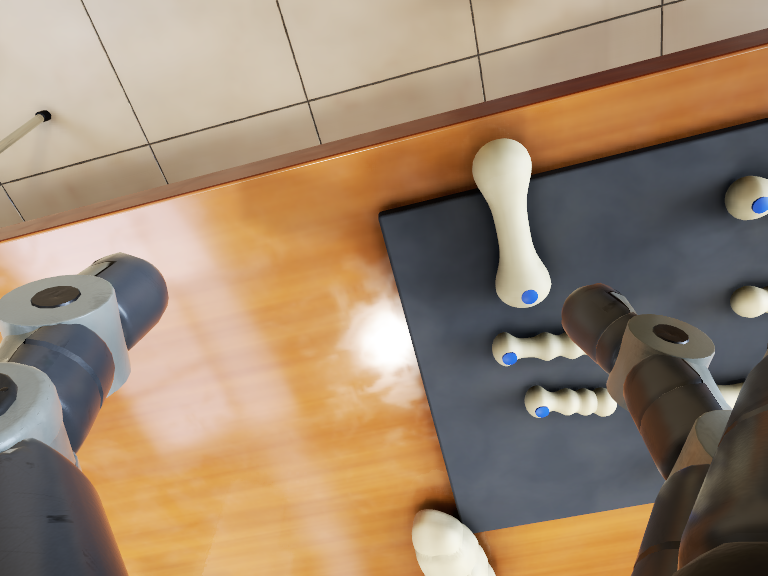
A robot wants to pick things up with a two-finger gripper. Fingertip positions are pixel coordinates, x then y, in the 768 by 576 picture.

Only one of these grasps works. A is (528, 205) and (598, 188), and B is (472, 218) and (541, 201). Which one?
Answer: B

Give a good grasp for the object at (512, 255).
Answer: [[470, 230], [547, 210]]

